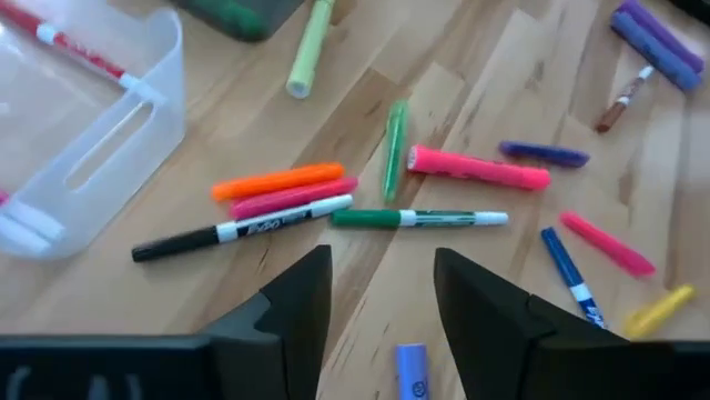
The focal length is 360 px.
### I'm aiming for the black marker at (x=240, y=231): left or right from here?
left

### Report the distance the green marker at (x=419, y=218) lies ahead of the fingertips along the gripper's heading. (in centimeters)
14.0

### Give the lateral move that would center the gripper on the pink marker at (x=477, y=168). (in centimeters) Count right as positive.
8.2

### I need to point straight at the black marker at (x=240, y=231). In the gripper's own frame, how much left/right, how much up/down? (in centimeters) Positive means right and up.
-8.3, -3.6

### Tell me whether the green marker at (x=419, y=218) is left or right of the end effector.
right

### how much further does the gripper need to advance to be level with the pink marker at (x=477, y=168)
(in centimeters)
17.4

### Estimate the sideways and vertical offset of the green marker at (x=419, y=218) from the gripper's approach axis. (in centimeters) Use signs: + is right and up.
3.3, -4.1

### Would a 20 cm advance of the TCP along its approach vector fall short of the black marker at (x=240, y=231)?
No

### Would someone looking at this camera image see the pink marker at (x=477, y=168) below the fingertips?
No

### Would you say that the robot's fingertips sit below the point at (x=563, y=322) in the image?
No

